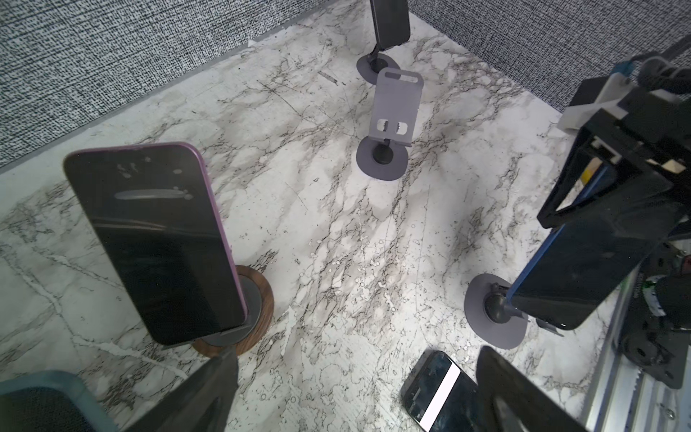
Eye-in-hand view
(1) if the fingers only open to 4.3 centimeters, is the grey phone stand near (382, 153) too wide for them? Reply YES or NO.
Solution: YES
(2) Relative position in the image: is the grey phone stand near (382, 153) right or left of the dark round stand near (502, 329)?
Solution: left
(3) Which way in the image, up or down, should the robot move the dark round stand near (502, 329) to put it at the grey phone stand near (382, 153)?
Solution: up
